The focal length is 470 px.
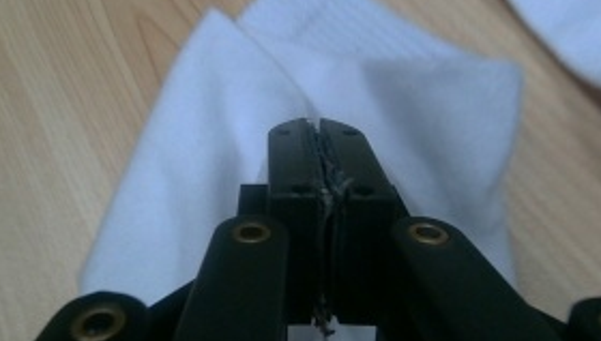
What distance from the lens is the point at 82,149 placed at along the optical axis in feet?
0.462

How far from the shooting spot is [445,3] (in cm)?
15.6

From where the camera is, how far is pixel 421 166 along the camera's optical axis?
0.392 feet

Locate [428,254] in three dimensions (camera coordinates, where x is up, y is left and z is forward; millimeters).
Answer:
(-12, -18, 70)

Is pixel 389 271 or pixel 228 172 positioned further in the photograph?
pixel 228 172

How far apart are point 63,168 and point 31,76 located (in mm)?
38

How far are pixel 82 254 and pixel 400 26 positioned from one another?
11.9 centimetres

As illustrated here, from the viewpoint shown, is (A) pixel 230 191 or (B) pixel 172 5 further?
(B) pixel 172 5

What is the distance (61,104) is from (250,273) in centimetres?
11.4

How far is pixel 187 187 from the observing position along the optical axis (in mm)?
133

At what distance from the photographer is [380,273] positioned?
0.080 m

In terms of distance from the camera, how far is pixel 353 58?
14.5 cm

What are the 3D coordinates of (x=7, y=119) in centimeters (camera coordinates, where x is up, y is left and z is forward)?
(1.7, 9.6, 14.5)

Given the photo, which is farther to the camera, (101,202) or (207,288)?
(101,202)

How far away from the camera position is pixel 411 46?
0.481 ft

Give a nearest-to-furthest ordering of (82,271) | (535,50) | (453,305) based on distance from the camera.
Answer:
(453,305) < (82,271) < (535,50)

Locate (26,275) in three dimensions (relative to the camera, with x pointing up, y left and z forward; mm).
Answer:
(-30, 78, 128)

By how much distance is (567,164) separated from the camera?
13.7cm

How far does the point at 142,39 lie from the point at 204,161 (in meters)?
0.053

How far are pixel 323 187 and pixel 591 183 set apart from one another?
90 mm

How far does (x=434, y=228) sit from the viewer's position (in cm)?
7.6

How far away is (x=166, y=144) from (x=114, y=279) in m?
0.041

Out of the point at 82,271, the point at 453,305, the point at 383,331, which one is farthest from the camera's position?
the point at 82,271
